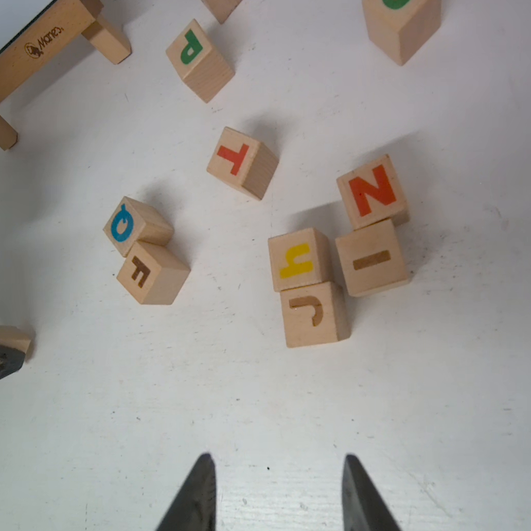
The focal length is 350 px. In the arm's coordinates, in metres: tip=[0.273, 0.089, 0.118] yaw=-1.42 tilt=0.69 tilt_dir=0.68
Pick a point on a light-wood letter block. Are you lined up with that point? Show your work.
Light-wood letter block: at (243, 162)
Spot straight below the gripper: (357, 395)
Error right in the image ≈ -0.061 m
Error up in the image ≈ 0.128 m
Image right, in the arm's axes = (cos(yaw), sin(yaw)) = (cos(-1.42), sin(-1.42)) = (0.150, -0.989)
Image up, in the arm's axes = (-sin(yaw), cos(yaw)) = (0.989, 0.150)
Move = error right × image right + error up × image up = -0.061 × (0.150, -0.989) + 0.128 × (0.989, 0.150) = (0.117, 0.080) m
Target = tip + move = (0.273, 0.089) + (0.117, 0.080) = (0.390, 0.169) m
Distance to move = √(0.117² + 0.080²) = 0.142 m
Lined up (within 0.02 m)? 0.142 ≥ 0.02, so no
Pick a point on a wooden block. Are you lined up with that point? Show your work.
Wooden block: at (205, 72)
Spot straight below the gripper: (357, 395)
Error right in the image ≈ -0.095 m
Error up in the image ≈ 0.198 m
Image right, in the arm's axes = (cos(yaw), sin(yaw)) = (cos(-1.42), sin(-1.42)) = (0.150, -0.989)
Image up, in the arm's axes = (-sin(yaw), cos(yaw)) = (0.989, 0.150)
Move = error right × image right + error up × image up = -0.095 × (0.150, -0.989) + 0.198 × (0.989, 0.150) = (0.182, 0.124) m
Target = tip + move = (0.273, 0.089) + (0.182, 0.124) = (0.455, 0.213) m
Distance to move = √(0.182² + 0.124²) = 0.220 m
Lined up (within 0.02 m)? 0.220 ≥ 0.02, so no
